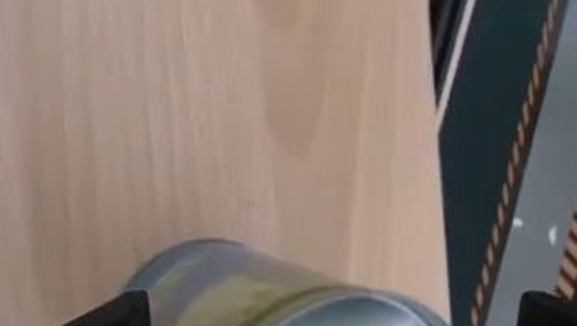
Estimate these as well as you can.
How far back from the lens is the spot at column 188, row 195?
About 18.9 centimeters.
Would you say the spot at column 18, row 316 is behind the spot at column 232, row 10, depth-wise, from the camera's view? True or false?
False
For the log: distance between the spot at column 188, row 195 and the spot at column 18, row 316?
Close to 6.7 centimeters.
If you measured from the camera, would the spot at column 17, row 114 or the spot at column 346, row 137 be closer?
The spot at column 17, row 114 sits closer.
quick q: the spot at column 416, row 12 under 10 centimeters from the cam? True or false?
False
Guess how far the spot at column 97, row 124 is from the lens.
Around 17.6 centimeters.
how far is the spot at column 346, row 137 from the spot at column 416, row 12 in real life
I'd say 6.4 centimeters.
